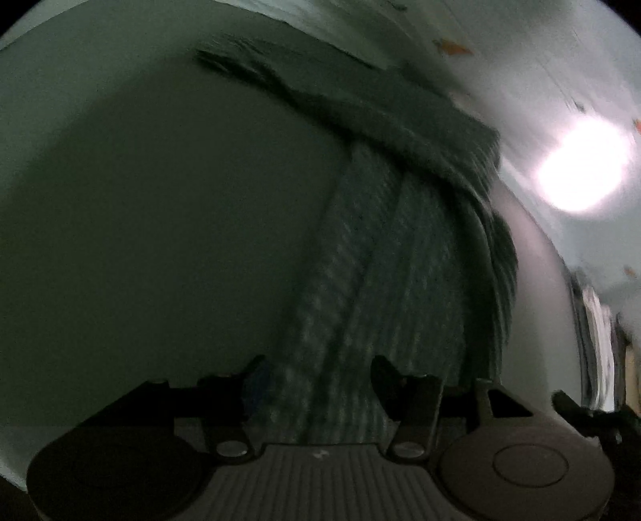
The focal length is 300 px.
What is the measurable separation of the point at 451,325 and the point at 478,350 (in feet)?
0.13

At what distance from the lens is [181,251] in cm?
16.5

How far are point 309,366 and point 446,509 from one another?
0.459ft

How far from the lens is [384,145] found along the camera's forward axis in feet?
0.95

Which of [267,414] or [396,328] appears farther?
[396,328]

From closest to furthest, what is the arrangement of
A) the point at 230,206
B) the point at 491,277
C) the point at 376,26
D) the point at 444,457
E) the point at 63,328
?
the point at 444,457, the point at 63,328, the point at 230,206, the point at 491,277, the point at 376,26

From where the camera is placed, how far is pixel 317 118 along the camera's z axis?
0.925 ft

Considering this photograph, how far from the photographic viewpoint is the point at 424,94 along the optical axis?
34.0 centimetres

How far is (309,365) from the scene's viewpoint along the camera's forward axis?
176 millimetres

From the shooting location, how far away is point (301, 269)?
0.20 meters

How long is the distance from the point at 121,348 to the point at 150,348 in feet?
0.05

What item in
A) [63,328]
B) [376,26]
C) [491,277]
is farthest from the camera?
[376,26]

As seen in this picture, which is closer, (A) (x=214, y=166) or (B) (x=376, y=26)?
(A) (x=214, y=166)

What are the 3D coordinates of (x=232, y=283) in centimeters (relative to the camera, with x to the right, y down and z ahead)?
(-5.1, 0.2, 17.5)

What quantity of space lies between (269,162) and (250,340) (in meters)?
0.14

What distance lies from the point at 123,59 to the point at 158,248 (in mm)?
234

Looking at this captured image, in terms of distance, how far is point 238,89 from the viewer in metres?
0.24

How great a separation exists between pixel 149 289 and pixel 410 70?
0.61 meters

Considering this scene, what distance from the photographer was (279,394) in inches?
6.33

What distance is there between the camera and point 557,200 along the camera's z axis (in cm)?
56.1

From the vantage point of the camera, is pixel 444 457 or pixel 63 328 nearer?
pixel 444 457

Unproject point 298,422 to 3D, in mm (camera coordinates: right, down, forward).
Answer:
(-11, 81, 159)

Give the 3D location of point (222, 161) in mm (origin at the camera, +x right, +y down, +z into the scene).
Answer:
(-72, -89, 204)
